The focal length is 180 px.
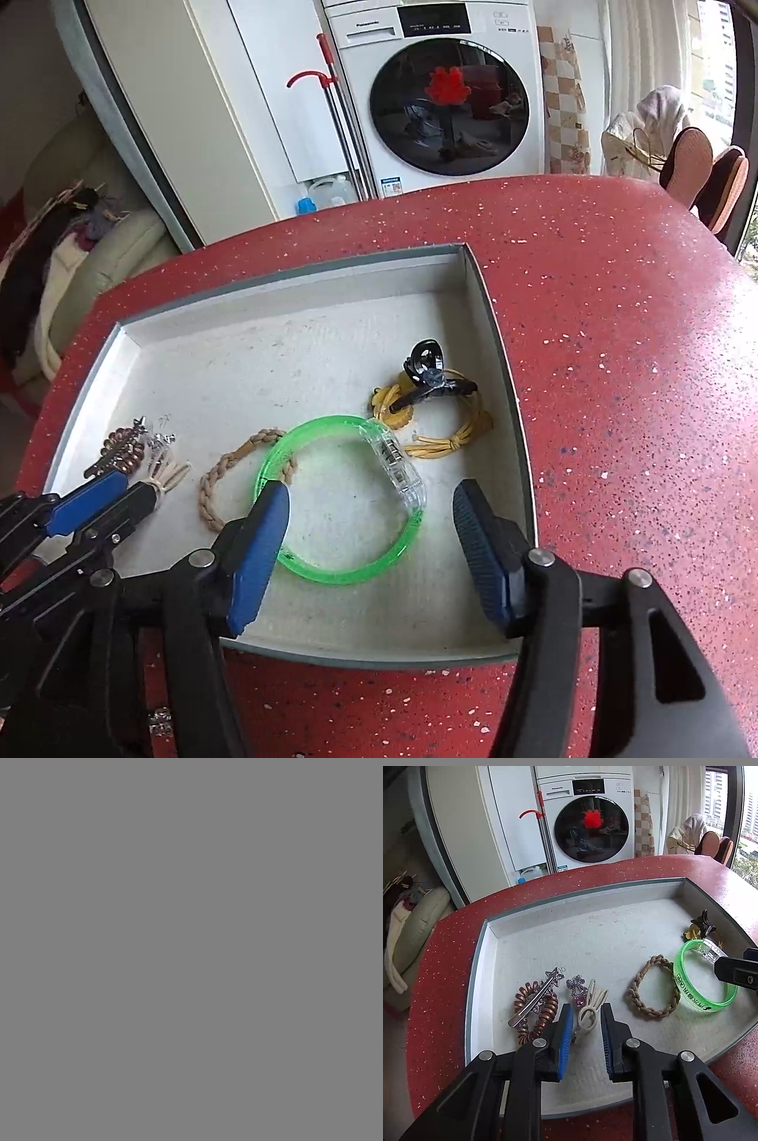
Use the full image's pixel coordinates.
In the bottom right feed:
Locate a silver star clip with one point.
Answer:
(539, 997)

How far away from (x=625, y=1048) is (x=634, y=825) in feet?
4.413

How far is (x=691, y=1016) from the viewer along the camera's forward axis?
0.120 meters

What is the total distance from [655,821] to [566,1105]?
5.344 feet

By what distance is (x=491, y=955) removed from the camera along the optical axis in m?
0.199

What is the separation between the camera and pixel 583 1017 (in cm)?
13.4

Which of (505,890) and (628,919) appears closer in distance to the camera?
(628,919)

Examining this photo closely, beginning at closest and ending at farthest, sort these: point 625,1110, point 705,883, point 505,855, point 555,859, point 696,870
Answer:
point 625,1110
point 705,883
point 696,870
point 505,855
point 555,859

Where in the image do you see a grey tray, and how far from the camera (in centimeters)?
[477,973], 15.9 centimeters

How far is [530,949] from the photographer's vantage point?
20.3 cm

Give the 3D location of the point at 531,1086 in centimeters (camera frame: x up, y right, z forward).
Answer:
(-4.7, -1.5, 5.0)

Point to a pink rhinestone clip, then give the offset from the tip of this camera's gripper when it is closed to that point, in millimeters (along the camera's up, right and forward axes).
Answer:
[578, 993], offset (8, -5, 17)

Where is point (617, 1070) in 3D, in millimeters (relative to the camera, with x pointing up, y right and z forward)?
(-48, 19, 61)

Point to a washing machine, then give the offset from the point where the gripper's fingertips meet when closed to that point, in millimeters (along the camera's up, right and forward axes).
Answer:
[591, 824], offset (866, 98, 780)

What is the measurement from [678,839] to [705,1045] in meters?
1.041

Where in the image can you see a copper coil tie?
(546,1014)

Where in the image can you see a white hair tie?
(585,1020)

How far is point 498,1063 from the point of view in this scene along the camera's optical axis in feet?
0.215

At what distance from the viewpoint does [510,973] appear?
18.5 centimetres

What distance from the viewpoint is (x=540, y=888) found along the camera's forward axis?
0.309m

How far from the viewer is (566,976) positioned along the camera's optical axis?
6.66 inches

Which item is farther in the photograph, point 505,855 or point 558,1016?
point 505,855

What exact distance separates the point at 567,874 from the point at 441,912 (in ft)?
2.436
